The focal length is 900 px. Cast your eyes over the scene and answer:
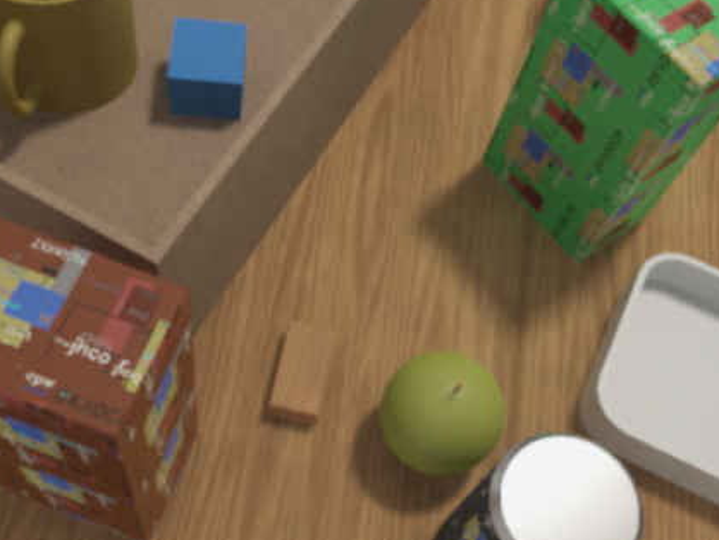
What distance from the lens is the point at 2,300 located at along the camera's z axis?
0.328m

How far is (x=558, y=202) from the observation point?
0.565m

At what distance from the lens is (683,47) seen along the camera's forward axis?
45.0 cm

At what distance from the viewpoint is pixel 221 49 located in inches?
22.70

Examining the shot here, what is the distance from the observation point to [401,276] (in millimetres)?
557

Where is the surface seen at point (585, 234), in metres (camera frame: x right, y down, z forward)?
(0.137, -0.020, 0.558)

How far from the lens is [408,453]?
46.1cm

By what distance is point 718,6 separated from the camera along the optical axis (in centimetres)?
46.8

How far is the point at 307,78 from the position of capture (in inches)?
18.95

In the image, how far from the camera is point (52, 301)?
1.084 feet
